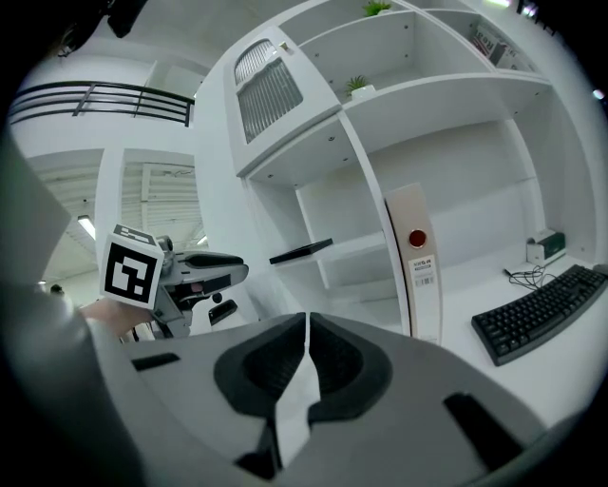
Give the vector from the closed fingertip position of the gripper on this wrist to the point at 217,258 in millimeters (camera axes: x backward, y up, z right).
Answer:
(-109, 27, -141)

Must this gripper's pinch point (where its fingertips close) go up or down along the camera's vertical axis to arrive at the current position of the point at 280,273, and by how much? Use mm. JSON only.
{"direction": "down", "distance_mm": 26}

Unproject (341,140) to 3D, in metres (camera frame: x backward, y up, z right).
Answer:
(-0.288, 0.238, 0.082)

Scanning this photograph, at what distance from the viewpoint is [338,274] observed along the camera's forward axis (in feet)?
1.96

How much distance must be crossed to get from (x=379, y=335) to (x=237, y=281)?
0.20 metres

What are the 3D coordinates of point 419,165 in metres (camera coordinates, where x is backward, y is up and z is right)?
(-0.368, 0.257, 0.374)

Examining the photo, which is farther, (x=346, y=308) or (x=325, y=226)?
(x=325, y=226)

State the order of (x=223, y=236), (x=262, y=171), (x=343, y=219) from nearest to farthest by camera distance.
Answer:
(x=262, y=171)
(x=343, y=219)
(x=223, y=236)

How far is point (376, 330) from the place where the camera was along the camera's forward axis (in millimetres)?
72

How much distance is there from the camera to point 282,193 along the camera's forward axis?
456 millimetres

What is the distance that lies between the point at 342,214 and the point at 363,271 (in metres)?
0.24

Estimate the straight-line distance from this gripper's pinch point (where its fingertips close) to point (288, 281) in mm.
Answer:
275

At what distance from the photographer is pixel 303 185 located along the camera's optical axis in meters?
0.50

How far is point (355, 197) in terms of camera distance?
0.50m

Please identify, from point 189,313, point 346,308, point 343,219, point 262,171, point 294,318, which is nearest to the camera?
point 294,318

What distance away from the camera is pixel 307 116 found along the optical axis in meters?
0.23

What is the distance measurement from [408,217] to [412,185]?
50mm

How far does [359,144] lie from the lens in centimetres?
21.1

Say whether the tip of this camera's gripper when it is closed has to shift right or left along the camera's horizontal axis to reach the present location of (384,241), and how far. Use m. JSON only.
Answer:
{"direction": "right", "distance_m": 0.137}

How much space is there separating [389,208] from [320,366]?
0.22 m

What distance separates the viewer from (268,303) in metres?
0.90

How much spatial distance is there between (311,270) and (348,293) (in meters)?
0.17

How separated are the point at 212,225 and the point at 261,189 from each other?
3.482 feet

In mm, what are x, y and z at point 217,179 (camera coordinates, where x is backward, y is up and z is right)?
(-1019, 523, -737)

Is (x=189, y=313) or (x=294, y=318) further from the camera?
(x=189, y=313)

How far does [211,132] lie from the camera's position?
1.03 m

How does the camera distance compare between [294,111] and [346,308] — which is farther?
[346,308]
